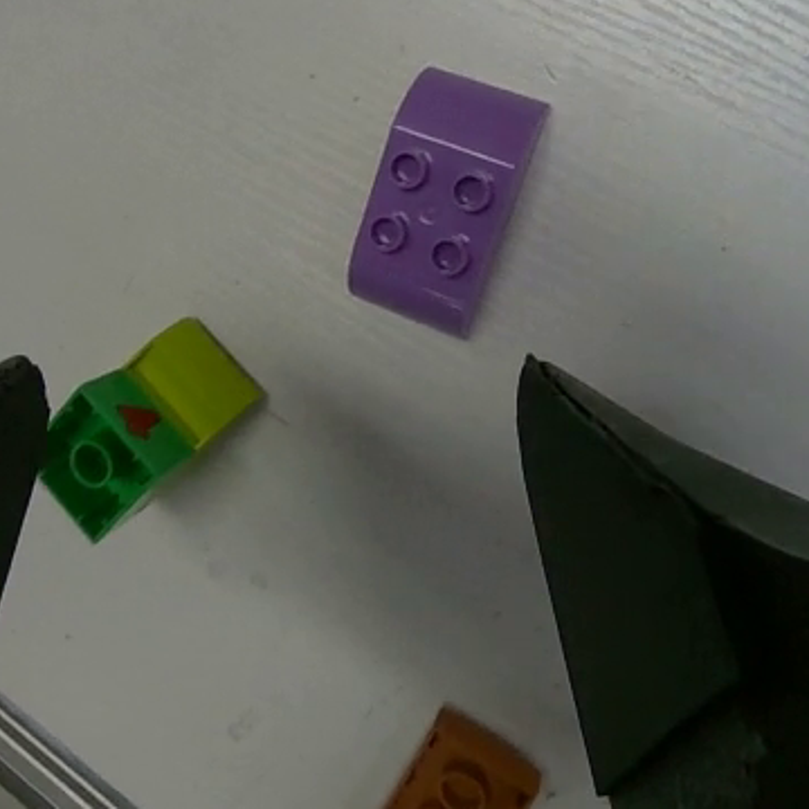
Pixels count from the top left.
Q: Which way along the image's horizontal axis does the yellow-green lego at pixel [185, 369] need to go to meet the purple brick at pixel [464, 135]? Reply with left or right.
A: Right.
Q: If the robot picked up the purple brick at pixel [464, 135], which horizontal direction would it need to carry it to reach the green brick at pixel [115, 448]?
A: Left.
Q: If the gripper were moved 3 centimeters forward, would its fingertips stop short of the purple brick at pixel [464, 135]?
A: Yes.
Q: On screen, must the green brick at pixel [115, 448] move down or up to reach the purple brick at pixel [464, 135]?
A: Up.
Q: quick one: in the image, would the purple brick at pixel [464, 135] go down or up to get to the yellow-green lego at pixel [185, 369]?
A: Down.
